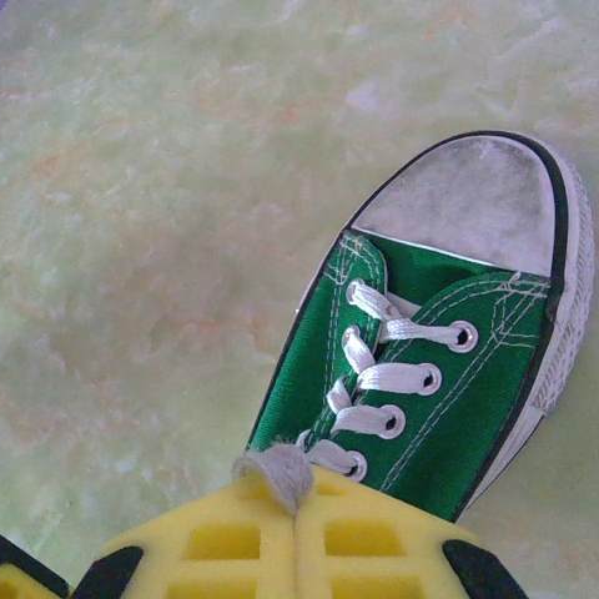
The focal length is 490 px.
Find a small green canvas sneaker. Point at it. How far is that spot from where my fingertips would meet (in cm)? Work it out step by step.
Where the fingertips would meet: at (292, 490), depth ≈ 9.3 cm
Small green canvas sneaker: at (438, 330), depth ≈ 14.4 cm
Ahead = object depth - fingertip depth = 14.4 - 9.3 = 5.1 cm
Right of the fingertips ≈ 4.4 cm
Down from the fingertips ≈ -2.8 cm
Total distance = √(ahead² + right² + down²) = √(5.1² + 4.4² + (-2.8)²) = 7.3 cm
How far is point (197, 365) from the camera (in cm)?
23.2
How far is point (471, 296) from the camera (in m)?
0.144
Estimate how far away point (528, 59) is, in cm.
20.9
